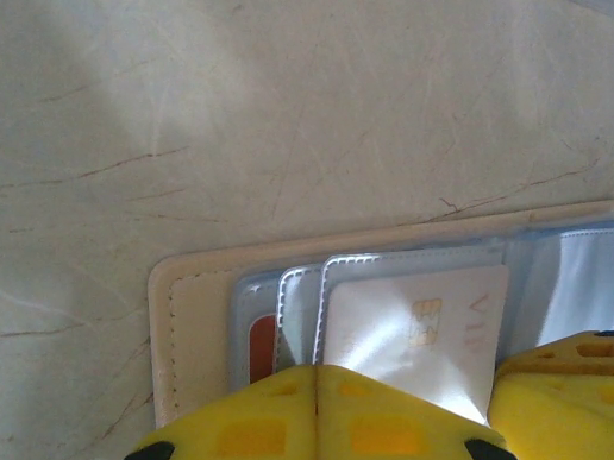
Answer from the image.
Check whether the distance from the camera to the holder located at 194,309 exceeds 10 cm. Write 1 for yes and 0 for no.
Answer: 0
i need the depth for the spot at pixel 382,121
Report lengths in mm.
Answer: Close to 95 mm.
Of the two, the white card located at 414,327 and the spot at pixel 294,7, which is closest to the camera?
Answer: Pretty sure it's the spot at pixel 294,7.
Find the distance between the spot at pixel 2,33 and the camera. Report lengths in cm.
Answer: Roughly 6 cm.
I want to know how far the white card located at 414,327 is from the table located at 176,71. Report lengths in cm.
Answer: Roughly 8 cm in a straight line.
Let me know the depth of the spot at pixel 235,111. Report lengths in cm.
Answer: The spot at pixel 235,111 sits about 8 cm away.
